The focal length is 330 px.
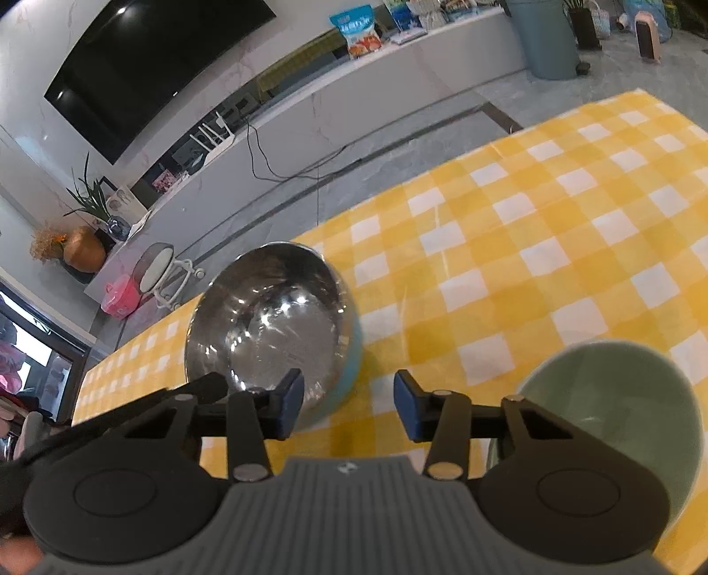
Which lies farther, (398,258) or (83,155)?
(83,155)

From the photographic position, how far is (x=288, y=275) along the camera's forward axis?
0.189m

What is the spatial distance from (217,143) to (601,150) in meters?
1.616

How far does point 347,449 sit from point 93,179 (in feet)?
7.082

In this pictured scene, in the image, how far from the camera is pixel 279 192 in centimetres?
141.2

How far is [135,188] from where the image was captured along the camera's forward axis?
1.594 metres

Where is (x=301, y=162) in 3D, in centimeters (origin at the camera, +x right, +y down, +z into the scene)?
(-20.8, -60.2, 136.4)

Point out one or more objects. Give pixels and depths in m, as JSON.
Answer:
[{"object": "pale green round bowl", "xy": [620, 407], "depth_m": 0.104}]

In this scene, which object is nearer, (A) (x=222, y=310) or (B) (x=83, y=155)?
(A) (x=222, y=310)

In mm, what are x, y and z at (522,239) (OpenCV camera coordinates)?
(117, -40, 200)

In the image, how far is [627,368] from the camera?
0.316 feet

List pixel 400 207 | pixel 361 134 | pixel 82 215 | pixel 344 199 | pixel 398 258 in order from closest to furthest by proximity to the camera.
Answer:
pixel 398 258 < pixel 400 207 < pixel 344 199 < pixel 361 134 < pixel 82 215

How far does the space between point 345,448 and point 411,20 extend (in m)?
1.561

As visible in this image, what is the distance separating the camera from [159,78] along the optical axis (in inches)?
42.01

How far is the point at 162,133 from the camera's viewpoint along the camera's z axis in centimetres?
137.3

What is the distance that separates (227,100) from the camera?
4.262 feet

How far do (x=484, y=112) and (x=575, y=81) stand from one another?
424mm

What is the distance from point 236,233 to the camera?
55.77 inches
